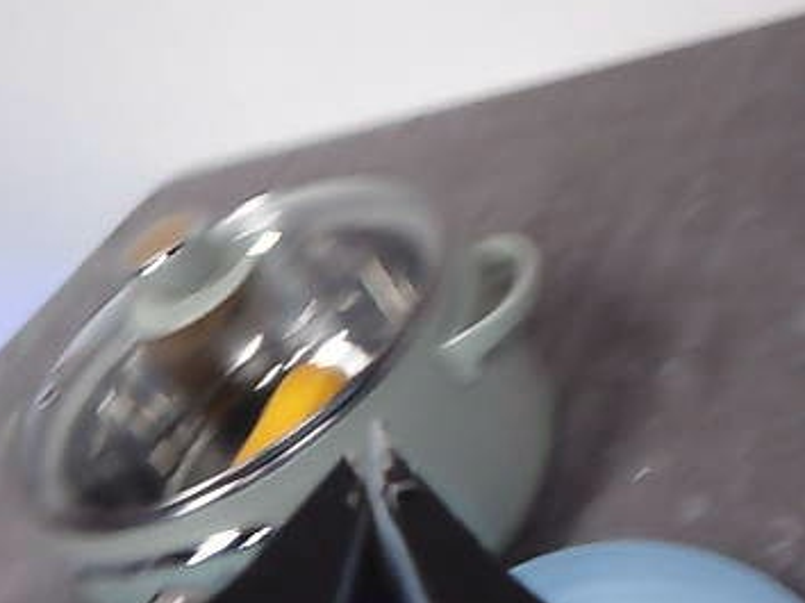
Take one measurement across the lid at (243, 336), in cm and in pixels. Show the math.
Actual size: about 22.5 cm
Edges: (44, 511), (408, 192)
Size in the image = sqrt((408 - 44)^2 + (511 - 192)^2) = 484 px
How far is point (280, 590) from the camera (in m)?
0.092
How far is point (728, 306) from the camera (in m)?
0.537
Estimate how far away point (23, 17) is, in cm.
106.3
